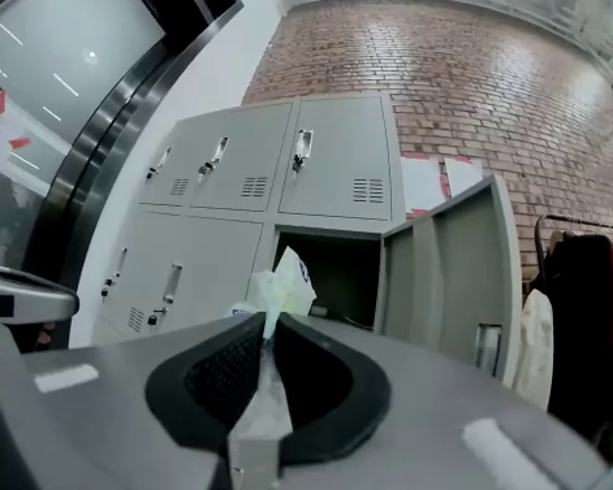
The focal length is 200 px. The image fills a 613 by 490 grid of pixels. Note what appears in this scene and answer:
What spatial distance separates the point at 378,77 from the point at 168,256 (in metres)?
1.575

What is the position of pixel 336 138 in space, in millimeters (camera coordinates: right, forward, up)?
(88, 491, 289)

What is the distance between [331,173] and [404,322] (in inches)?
14.09

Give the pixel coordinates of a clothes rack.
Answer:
(607,291)

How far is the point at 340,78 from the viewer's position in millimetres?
1083

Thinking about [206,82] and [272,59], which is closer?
[206,82]

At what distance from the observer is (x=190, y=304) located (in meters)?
0.436

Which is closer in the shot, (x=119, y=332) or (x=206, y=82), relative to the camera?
(x=119, y=332)

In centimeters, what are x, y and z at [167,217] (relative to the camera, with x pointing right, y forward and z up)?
(-43.3, 51.9, 7.7)

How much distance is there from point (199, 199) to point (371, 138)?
1.699ft

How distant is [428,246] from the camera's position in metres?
0.272

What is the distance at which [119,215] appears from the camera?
53.3 cm

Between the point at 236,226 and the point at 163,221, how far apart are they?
27.6 centimetres

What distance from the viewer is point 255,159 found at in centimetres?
51.9

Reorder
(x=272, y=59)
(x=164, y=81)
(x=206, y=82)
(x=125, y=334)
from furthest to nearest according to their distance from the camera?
1. (x=272, y=59)
2. (x=206, y=82)
3. (x=164, y=81)
4. (x=125, y=334)

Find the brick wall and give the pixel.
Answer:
[491,83]

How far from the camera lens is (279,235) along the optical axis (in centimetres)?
46.8

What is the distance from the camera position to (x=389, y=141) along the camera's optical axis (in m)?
0.462

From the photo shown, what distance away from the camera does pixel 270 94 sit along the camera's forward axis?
3.765ft
